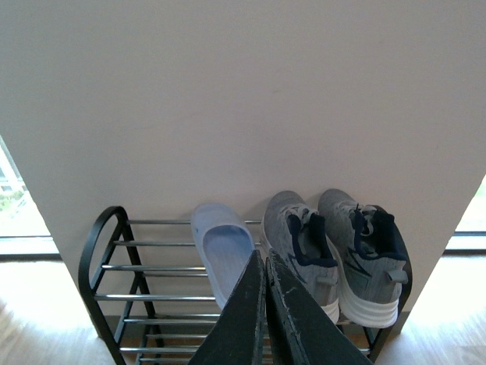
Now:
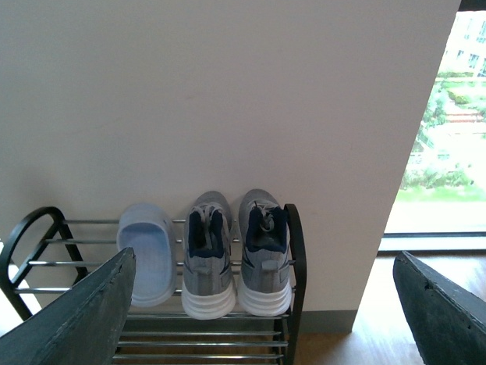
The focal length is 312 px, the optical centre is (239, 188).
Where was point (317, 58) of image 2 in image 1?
[325, 51]
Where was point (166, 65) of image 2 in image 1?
[161, 58]
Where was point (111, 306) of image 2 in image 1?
on the gripper
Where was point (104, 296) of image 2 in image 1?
on the gripper
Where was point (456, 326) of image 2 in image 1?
on the gripper
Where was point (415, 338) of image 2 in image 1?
on the gripper
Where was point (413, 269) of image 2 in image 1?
on the gripper
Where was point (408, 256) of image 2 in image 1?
on the gripper
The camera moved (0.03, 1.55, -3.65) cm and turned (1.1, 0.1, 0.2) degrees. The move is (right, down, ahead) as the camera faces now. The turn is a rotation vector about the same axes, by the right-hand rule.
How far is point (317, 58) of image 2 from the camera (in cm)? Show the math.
Match in image 1: (325, 51)
Lens distortion: small
Corrected for the turn = (325, 51) rotated by (-1.1, -0.1, -0.2) degrees = (323, 58)
Shift in x = 323 - 317 = 6 px, too small to triangulate
Estimated depth ~ 50.2 cm
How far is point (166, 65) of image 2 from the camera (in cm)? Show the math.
Match in image 1: (161, 58)
Lens distortion: small
Corrected for the turn = (161, 58) rotated by (-1.1, -0.1, -0.2) degrees = (161, 65)
Shift in x = 161 - 166 = -5 px, too small to triangulate
Estimated depth ~ 50.3 cm
